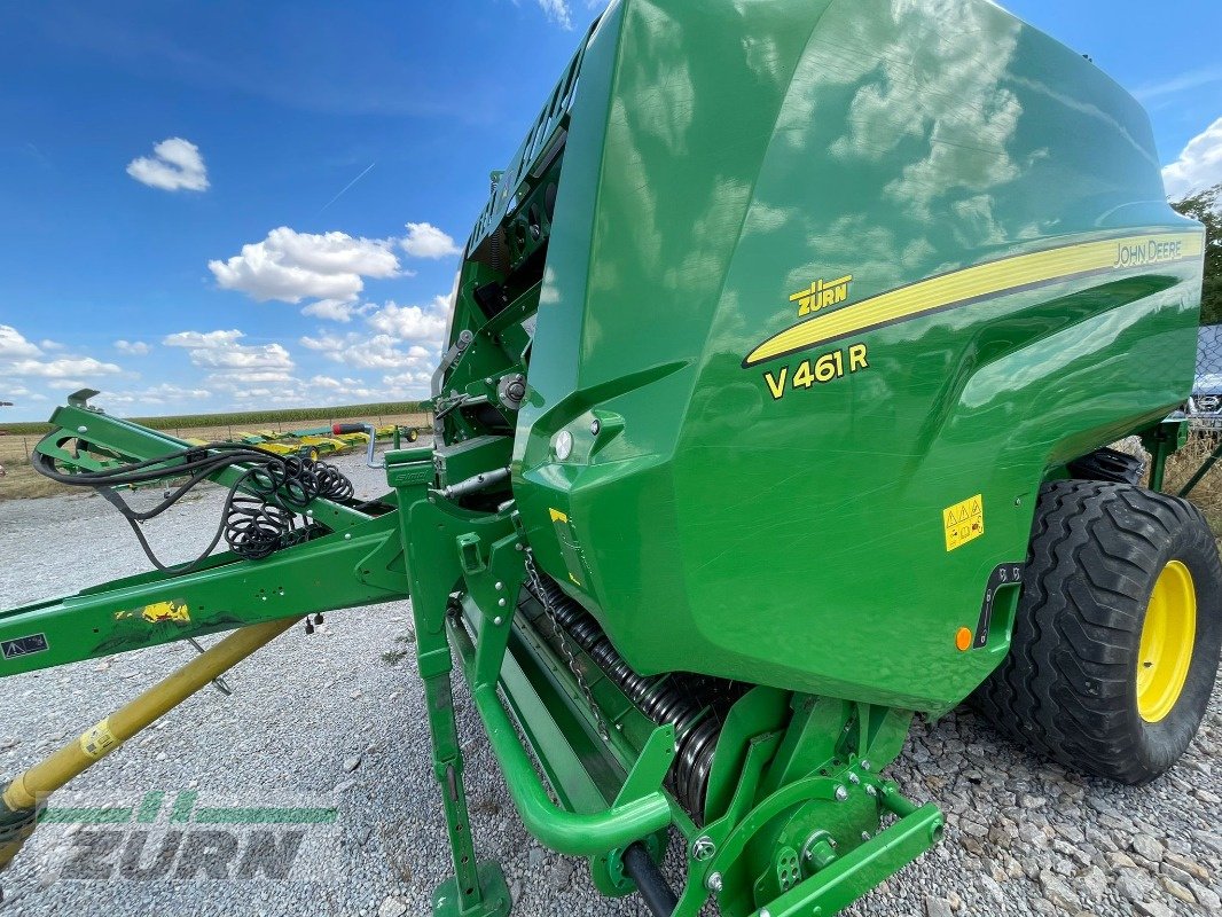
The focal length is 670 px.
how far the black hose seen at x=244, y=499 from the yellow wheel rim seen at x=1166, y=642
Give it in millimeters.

Close to 3045 millimeters.

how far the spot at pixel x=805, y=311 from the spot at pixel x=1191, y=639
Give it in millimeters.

Close to 2060 millimeters.

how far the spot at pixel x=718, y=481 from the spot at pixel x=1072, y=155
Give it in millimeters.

Close to 1385 millimeters.

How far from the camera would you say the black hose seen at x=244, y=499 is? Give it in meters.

I'd say 1.935 meters.

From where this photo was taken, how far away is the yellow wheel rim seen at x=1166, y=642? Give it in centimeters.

Looks like 229.4 centimeters.

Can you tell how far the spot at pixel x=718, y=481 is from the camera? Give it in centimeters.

Estimated at 130.7 centimeters.

